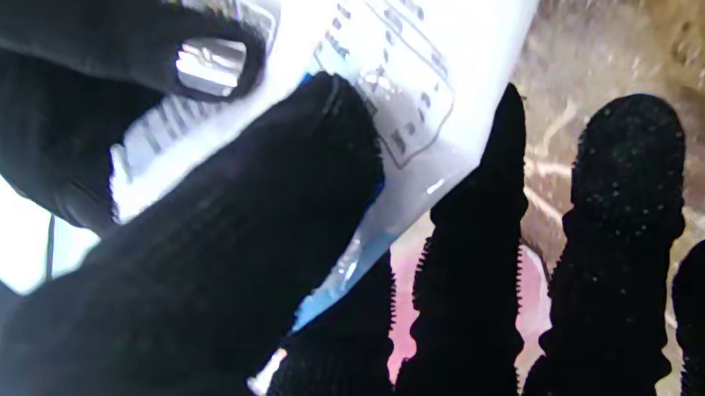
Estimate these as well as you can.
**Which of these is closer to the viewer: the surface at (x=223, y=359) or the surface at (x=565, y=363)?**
Comparing the surface at (x=223, y=359) with the surface at (x=565, y=363), the nearer to the camera is the surface at (x=223, y=359).

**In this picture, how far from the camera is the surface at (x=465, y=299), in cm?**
From the viewpoint of this photo, the surface at (x=465, y=299) is 10.8 centimeters away.

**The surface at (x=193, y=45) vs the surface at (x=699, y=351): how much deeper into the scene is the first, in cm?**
Subtracting the depth of the surface at (x=699, y=351) from that of the surface at (x=193, y=45) gives 3.9 centimeters.

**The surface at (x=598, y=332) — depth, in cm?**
The surface at (x=598, y=332) has a depth from the camera of 8.7 centimeters.

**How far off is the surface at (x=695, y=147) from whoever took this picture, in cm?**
The z-distance from the camera to the surface at (x=695, y=147) is 9.3 centimeters.

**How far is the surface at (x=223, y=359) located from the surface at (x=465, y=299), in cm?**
The real-world distance between the surface at (x=223, y=359) and the surface at (x=465, y=299) is approximately 6.1 centimeters.

